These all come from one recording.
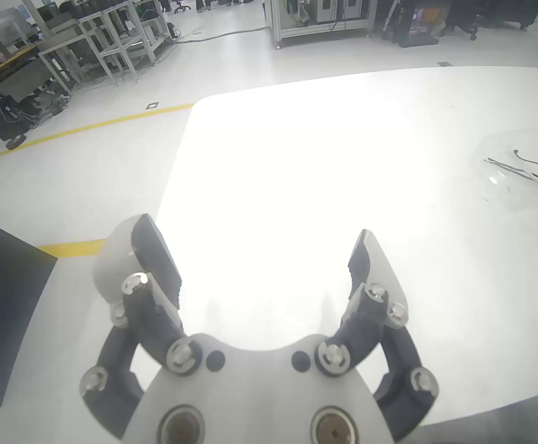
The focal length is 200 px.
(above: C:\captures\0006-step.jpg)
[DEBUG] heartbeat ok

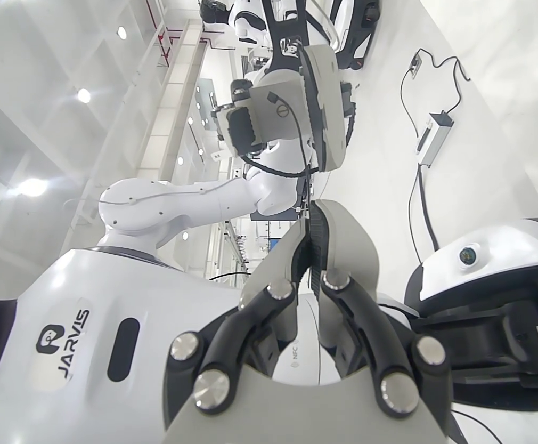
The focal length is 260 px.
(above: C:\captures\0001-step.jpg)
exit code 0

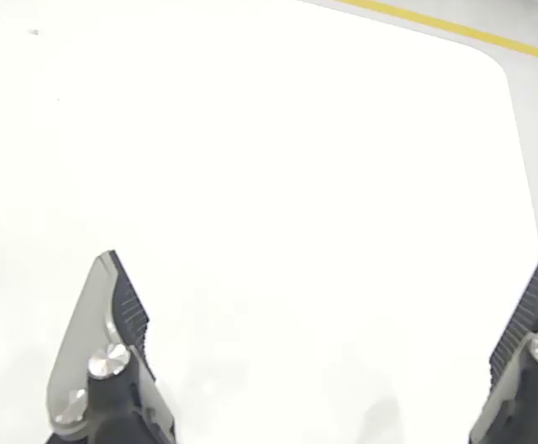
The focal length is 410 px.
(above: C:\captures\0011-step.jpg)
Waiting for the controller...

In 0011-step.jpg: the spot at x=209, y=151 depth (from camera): 12.4 in
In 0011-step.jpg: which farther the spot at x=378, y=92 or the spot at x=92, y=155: the spot at x=378, y=92
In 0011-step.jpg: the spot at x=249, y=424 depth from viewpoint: 8.1 in
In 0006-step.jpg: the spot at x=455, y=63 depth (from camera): 71.3 in
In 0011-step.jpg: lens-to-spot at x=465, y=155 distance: 13.3 in
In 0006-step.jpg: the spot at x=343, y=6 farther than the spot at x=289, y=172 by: 73.8 in
